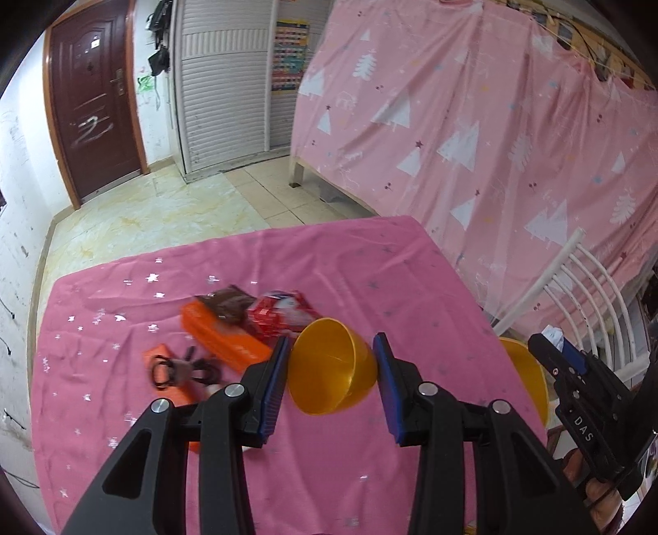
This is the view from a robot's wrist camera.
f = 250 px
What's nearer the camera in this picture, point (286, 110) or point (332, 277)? point (332, 277)
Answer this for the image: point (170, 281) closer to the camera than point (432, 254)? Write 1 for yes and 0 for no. 1
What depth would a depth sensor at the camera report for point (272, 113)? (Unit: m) 1.777
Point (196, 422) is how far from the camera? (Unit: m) 0.062
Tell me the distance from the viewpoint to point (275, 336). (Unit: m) 0.204
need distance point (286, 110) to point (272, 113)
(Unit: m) 0.141
